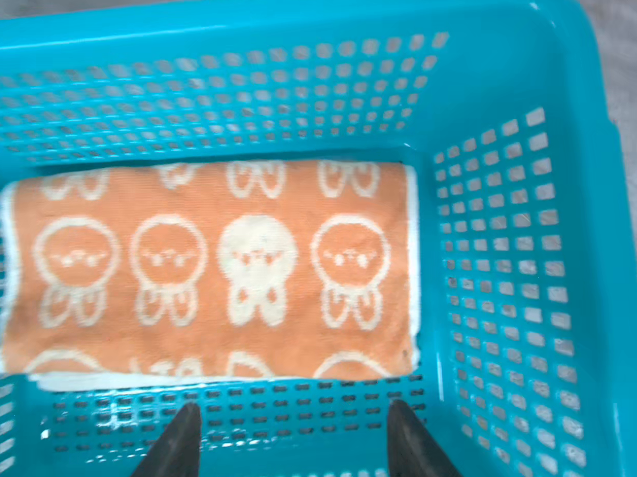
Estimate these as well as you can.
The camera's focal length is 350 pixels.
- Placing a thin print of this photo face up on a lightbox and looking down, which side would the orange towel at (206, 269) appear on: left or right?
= left
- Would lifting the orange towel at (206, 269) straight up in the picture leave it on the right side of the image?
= no
